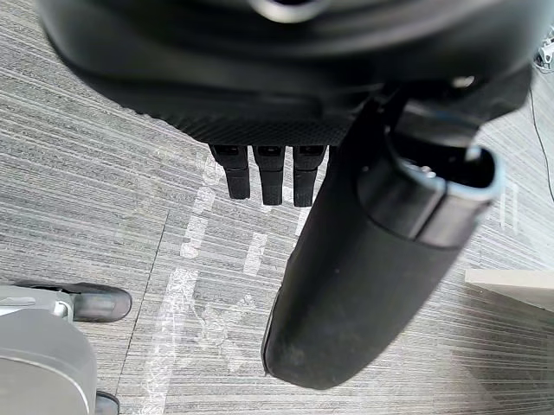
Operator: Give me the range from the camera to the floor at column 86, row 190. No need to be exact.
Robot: about 0.51 metres
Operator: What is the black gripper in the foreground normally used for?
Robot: Grasping and holding objects
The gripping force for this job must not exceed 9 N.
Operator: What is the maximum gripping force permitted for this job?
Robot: 9 N
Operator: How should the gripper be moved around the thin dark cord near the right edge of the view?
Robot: It should be moved slowly and kept clear of the cord to avoid snagging it.
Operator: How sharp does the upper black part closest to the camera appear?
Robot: Somewhat blurred
